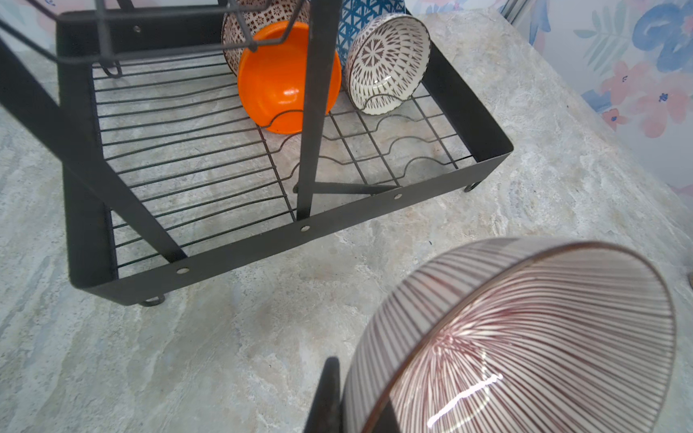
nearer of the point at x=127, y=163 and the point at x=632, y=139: the point at x=127, y=163
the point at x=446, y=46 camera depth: 50.4 cm
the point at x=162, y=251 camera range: 18.1 cm
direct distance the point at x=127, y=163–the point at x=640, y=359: 39.8 cm
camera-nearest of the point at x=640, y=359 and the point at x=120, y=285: the point at x=640, y=359
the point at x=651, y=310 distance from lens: 9.7 cm
